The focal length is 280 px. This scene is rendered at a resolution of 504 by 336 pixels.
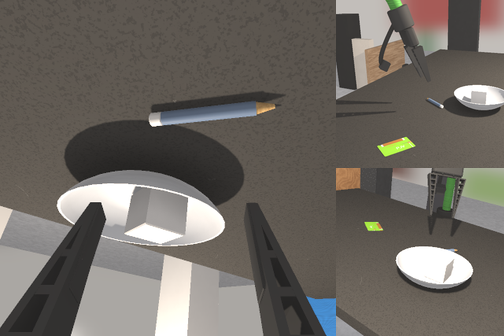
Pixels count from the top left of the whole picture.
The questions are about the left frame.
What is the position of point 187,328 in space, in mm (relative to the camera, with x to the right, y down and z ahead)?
(84, 666, 1135)

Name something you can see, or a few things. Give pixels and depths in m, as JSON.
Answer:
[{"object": "block", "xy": [156, 216], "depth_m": 0.302}, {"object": "bowl", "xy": [121, 195], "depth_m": 0.363}, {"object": "pen", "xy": [210, 113], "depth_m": 0.207}]

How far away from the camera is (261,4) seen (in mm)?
146

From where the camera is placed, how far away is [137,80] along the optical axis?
20.2 cm

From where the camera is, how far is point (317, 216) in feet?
1.196

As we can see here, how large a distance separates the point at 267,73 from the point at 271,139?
0.073 metres

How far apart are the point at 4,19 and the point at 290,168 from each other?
0.256m

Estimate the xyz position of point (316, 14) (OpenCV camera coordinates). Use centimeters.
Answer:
(8.0, -8.3, 14.6)

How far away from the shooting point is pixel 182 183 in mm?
273

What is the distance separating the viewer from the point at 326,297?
3.042ft

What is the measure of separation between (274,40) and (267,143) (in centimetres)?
10.0

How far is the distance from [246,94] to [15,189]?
33.4cm

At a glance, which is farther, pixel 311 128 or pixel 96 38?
pixel 311 128

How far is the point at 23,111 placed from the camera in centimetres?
24.7

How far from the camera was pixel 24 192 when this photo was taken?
15.72 inches

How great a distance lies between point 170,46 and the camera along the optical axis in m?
0.175
